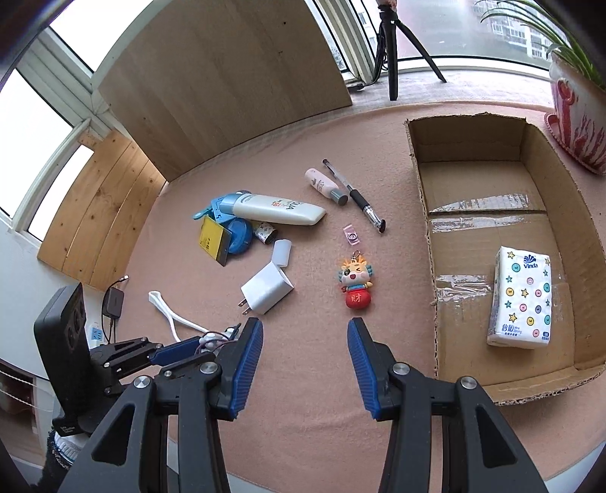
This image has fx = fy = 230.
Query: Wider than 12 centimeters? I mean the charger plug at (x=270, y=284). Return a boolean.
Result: false
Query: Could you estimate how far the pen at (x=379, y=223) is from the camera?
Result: 22.6 centimeters
